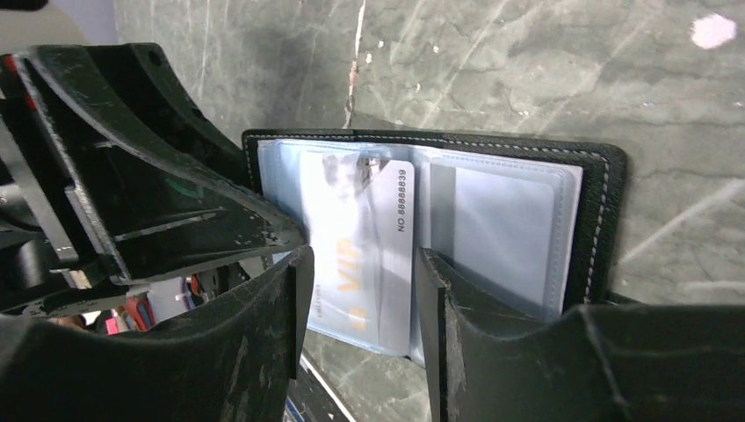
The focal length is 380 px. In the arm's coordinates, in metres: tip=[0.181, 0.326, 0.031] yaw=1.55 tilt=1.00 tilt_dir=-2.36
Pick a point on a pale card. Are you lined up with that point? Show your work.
Pale card: pixel (365, 246)
Spot straight below the gripper: (385, 250)
Gap right in the picture ~ -0.011 m
Gap up in the picture ~ -0.001 m
Picture right, in the arm's axes = (cos(yaw), sin(yaw)) = (cos(1.55), sin(1.55)) = (0.021, 1.000)
Picture up, in the arm's axes = (-sin(yaw), cos(yaw)) = (-1.000, 0.021)
Move = gap right * picture right + gap up * picture up = -0.011 * (0.021, 1.000) + (-0.001) * (-1.000, 0.021) = (0.001, -0.011) m
Target = tip + move = (0.181, 0.326) + (0.001, -0.011) = (0.182, 0.315) m
Distance to move = sqrt(0.001**2 + (-0.011)**2) = 0.011 m
Lined up (within 0.02 m)? 0.011 < 0.02, so yes
